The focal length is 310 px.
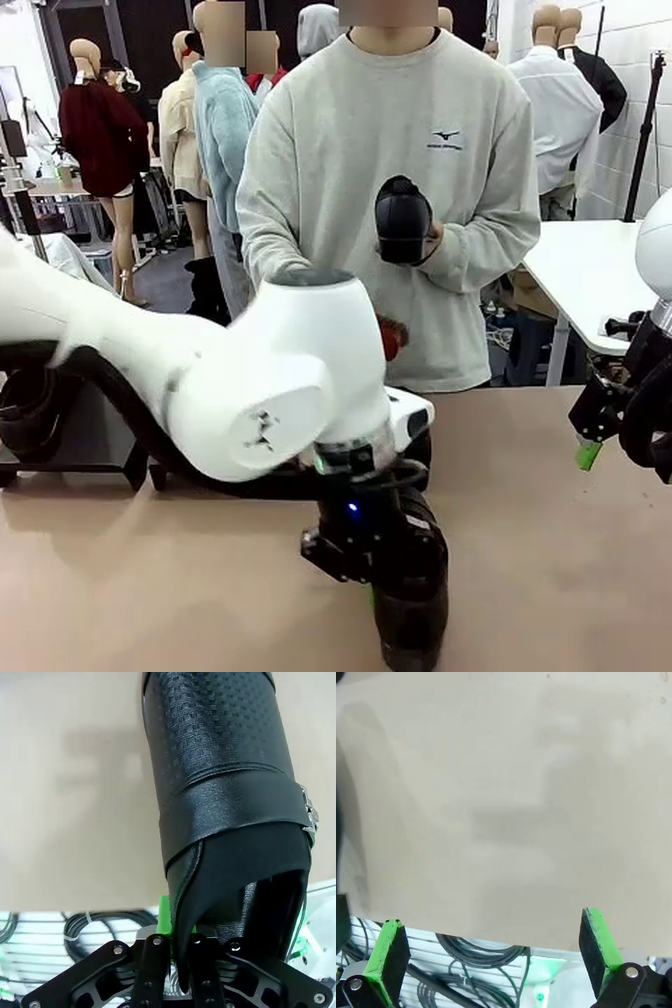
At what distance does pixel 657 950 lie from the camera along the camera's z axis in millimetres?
299

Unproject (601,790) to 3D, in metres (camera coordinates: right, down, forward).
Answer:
(0.084, -0.043, 0.254)

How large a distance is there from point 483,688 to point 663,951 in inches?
12.82

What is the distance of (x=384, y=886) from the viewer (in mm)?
344

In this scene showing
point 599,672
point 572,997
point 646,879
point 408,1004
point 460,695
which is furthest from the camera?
point 408,1004

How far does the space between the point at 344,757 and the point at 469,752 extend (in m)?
0.143

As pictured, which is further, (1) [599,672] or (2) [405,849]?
(2) [405,849]

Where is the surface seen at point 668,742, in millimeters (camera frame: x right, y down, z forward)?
(140, -83, 225)

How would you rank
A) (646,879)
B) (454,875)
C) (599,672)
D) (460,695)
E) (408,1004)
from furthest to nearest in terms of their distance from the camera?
(408,1004) > (454,875) > (646,879) > (460,695) > (599,672)

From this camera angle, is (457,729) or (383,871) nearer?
(457,729)

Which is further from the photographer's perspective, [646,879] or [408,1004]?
[408,1004]

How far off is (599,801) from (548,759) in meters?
0.056

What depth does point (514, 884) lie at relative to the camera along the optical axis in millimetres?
305

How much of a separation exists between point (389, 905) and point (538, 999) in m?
0.344

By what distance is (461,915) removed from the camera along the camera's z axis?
334 millimetres

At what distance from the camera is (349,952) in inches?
23.70

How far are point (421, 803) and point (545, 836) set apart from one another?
0.410 feet

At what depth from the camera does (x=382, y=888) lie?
0.346 metres

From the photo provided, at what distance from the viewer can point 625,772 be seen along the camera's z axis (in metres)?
0.244

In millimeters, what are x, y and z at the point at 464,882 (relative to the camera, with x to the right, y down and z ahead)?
(-41, 44, 317)

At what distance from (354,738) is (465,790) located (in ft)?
0.441

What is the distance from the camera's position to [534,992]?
0.526m

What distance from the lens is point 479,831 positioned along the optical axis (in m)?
0.292
